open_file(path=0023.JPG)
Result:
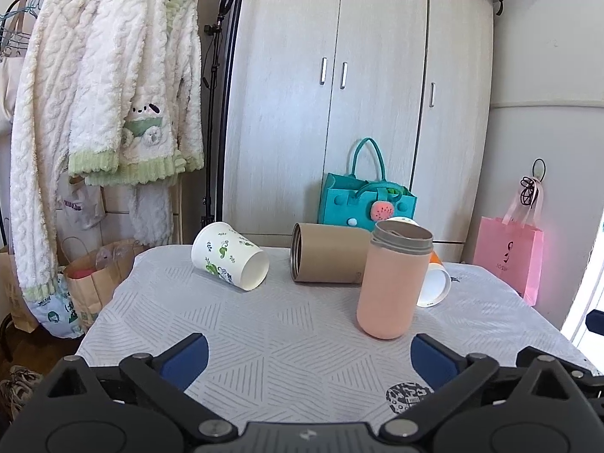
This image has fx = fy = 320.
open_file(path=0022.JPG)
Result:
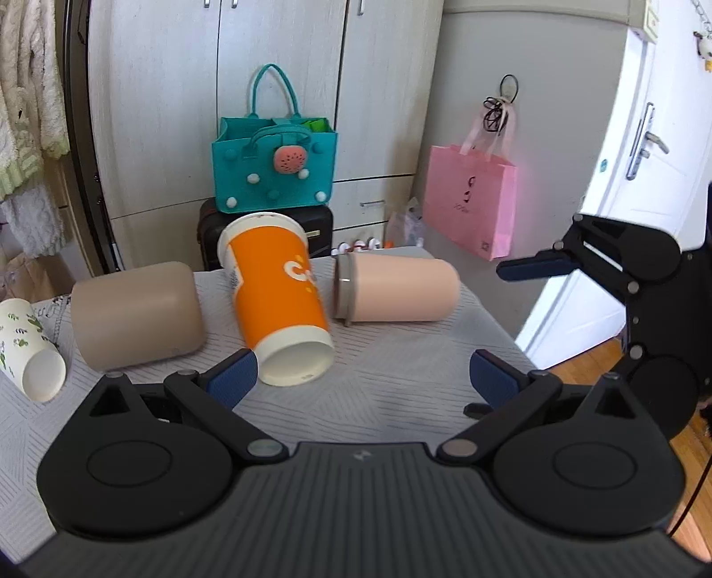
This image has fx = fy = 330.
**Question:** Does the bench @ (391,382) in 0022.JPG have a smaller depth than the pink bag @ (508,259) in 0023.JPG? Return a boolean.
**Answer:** true

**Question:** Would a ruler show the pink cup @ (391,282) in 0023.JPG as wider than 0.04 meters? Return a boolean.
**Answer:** true

